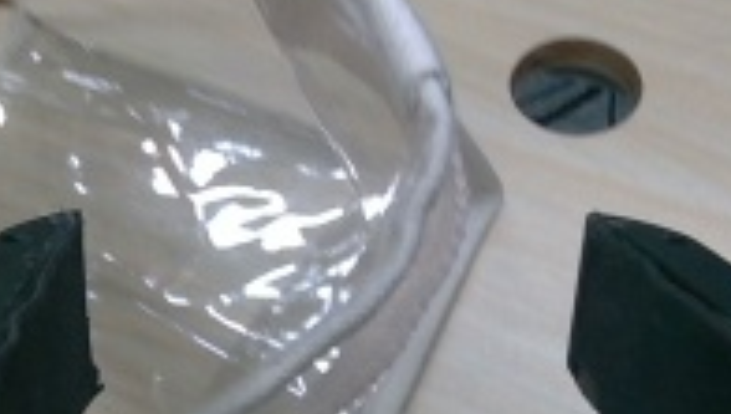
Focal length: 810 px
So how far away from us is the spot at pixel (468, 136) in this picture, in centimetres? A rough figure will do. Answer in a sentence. Looking through the camera, the spot at pixel (468, 136) is about 33 cm away.
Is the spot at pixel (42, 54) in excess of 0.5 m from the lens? No.
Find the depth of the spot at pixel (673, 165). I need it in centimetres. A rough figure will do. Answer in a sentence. In camera coordinates, the spot at pixel (673, 165) has a depth of 31 cm.
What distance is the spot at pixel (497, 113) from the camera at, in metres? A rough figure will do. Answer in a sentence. From where the picture was taken, the spot at pixel (497, 113) is about 0.33 m away.
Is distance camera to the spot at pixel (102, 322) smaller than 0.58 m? Yes.
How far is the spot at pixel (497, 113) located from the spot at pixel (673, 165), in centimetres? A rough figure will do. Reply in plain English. Straight-line distance, the spot at pixel (497, 113) to the spot at pixel (673, 165): 7 cm.
